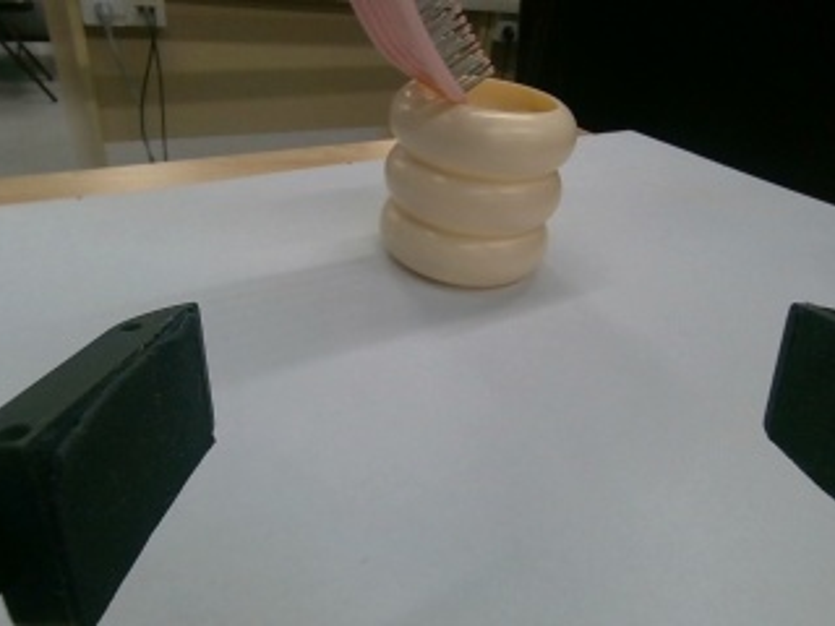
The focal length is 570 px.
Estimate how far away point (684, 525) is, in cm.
20.7
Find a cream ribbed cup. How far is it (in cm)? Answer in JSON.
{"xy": [478, 152], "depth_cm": 27.8}
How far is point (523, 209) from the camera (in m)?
0.302
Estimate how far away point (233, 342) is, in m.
0.262
